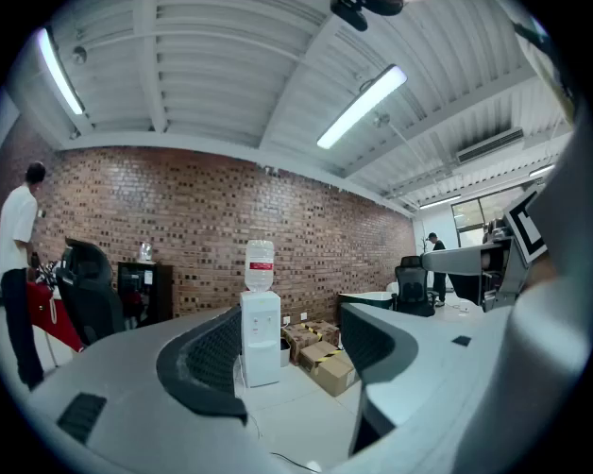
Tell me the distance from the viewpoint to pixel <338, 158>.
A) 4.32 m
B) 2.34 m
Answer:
B
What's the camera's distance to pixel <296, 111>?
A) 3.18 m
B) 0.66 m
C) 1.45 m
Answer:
C
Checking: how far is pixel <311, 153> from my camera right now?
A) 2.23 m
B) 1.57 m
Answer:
A
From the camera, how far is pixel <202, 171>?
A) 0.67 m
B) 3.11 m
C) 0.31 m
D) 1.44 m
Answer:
D
